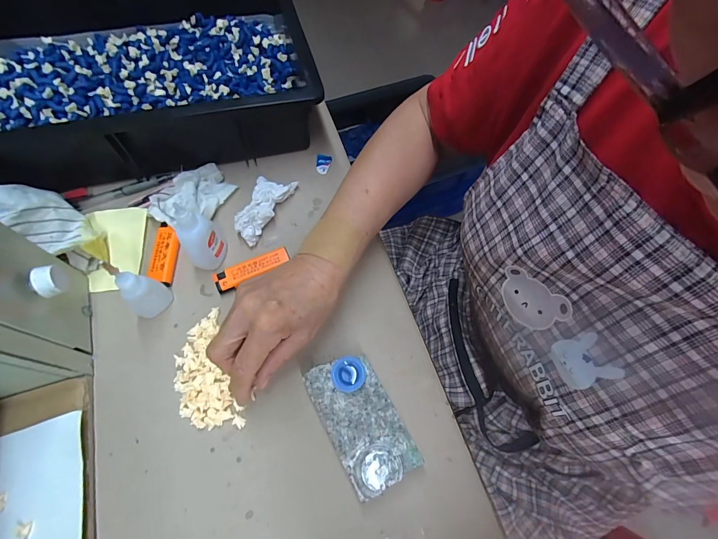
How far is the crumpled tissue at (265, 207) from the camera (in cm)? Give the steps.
Edge pixels: (296, 181), (248, 246)
Physical size ≈ 9.5 cm
Apparent size = √((296 − 248)² + (246 − 181)²) = 81 px
Focal length ≈ 340 px
Distance = focal length × physical size ÷ apparent size = 340 × 9.5 ÷ 81 = 39.9 cm
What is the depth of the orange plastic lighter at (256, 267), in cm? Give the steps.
Edge pixels: (216, 286), (286, 250)
Physical size ≈ 8.6 cm
Apparent size = √((286 − 216)² + (286 − 250)²) = 79 px
Distance = focal length × physical size ÷ apparent size = 340 × 8.6 ÷ 79 = 37.0 cm
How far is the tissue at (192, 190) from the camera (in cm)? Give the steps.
Edge pixels: (155, 219), (217, 168)
Physical size ≈ 9.4 cm
Apparent size = √((217 − 155)² + (219 − 168)²) = 80 px
Distance = focal length × physical size ÷ apparent size = 340 × 9.4 ÷ 80 = 40.0 cm
